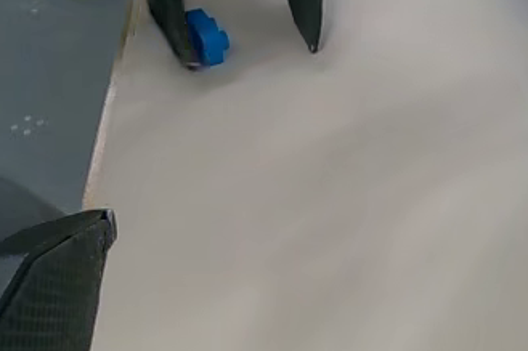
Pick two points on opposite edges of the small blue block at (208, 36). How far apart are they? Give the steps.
Physical size ≈ 2.9 cm
Edge pixels: (194, 10), (222, 62)
Size in the image = √((222 − 194)² + (62 − 10)²) = 59 px
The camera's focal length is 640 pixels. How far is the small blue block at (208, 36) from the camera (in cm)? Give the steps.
Depth = focal length × physical size / size in the image = 640 × 2.9 / 59 = 31.5 cm
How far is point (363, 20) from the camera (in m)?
0.33
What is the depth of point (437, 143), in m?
0.25
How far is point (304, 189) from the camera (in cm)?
23.6
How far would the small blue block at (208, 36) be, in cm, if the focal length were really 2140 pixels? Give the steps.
Depth = focal length × physical size / size in the image = 2140 × 2.9 / 59 = 105.2 cm
